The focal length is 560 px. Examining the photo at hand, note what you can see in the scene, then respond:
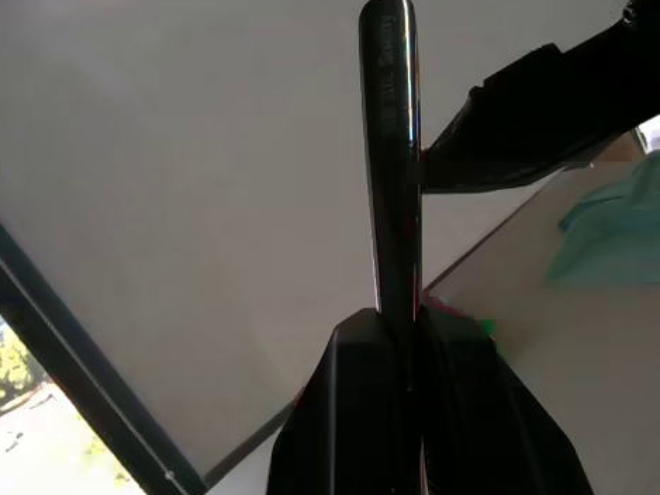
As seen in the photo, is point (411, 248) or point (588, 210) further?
point (588, 210)

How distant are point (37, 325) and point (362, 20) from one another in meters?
0.709

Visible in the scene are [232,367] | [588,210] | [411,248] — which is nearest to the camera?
[411,248]

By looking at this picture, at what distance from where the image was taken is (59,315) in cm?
68.7

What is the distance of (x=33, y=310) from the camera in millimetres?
687

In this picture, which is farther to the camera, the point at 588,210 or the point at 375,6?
the point at 588,210

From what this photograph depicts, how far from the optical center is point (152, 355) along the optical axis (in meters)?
0.721

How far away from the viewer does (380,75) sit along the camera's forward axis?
9.7 centimetres

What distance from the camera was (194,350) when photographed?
0.743 m

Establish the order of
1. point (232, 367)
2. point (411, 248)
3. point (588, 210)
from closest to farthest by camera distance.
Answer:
point (411, 248) → point (588, 210) → point (232, 367)

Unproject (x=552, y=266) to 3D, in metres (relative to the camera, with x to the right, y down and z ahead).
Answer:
(0.243, 0.021, 0.604)

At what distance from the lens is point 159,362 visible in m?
0.725

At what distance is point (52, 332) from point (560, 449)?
730 millimetres

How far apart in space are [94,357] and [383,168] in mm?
692

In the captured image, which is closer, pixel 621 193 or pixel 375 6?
pixel 375 6

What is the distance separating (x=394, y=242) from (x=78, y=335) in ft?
2.259

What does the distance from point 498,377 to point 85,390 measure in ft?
2.424

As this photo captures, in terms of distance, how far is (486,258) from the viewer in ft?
2.408

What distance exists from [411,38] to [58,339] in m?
0.704

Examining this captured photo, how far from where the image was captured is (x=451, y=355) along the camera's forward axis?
0.239ft

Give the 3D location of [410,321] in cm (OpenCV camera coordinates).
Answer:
(1.3, 1.2, 9.2)

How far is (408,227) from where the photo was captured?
0.311 feet

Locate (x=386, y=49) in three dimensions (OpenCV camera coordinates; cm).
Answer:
(1.0, -3.3, 9.6)
